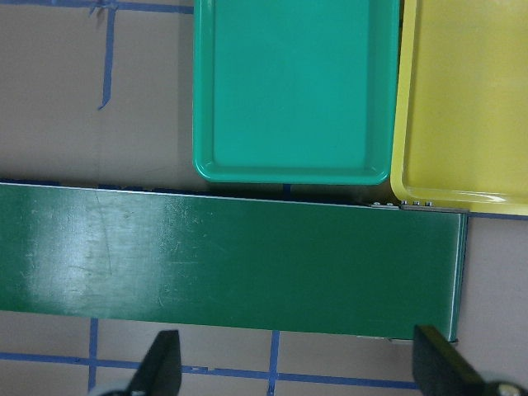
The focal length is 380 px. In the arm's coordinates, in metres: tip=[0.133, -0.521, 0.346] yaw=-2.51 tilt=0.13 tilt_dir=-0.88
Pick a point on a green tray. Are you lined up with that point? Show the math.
Green tray: pixel (295, 74)
Spot straight below the gripper: (279, 251)
Gap right in the picture ≈ 0.028 m
Gap up in the picture ≈ 0.221 m
Picture right, in the arm's axes = (cos(yaw), sin(yaw)) = (cos(-2.51), sin(-2.51)) = (-0.807, -0.590)
Picture up, in the arm's axes = (-sin(yaw), cos(yaw)) = (0.590, -0.807)
Move = gap right × picture right + gap up × picture up = 0.028 × (-0.807, -0.590) + 0.221 × (0.590, -0.807) = (0.108, -0.195) m
New position = tip + move = (0.133, -0.521) + (0.108, -0.195) = (0.241, -0.716) m
Distance to move = √(0.108² + (-0.195)²) = 0.223 m
Lined up (within 0.02 m)? 0.223 ≥ 0.02, so no
